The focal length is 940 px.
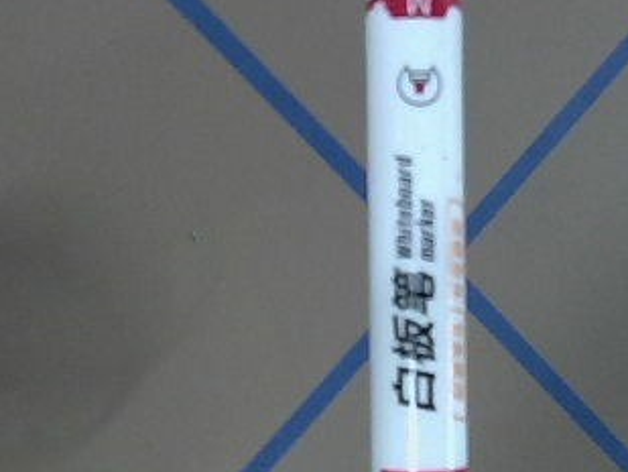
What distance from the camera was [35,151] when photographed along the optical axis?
35.5 centimetres

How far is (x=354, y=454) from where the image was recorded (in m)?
0.43

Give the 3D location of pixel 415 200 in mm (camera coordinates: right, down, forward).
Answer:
(15, -5, 143)

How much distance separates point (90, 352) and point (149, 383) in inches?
1.10

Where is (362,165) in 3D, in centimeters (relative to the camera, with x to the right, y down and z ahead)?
(2.1, -3.0, 40.0)

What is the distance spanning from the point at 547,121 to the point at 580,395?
0.473 ft

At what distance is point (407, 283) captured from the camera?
143 mm

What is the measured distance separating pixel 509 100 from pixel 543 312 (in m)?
0.11

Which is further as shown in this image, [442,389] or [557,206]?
[557,206]

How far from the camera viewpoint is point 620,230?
456mm

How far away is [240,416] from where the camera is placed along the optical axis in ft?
1.34

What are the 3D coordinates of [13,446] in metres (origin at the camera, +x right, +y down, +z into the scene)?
(-0.120, 0.084, 0.378)

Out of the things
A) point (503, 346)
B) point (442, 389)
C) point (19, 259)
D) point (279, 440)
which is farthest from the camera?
point (503, 346)

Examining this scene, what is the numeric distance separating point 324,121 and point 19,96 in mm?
118

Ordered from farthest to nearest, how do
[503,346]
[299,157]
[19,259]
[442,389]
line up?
[503,346]
[299,157]
[19,259]
[442,389]

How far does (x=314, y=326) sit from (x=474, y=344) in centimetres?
8.3

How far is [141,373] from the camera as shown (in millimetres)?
388

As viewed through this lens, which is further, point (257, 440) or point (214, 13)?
point (257, 440)

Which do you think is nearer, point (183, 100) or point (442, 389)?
point (442, 389)

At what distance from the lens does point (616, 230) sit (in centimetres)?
45.6

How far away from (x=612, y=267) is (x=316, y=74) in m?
0.18

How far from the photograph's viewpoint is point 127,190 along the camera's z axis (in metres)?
0.37

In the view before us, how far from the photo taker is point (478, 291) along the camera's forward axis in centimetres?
43.5
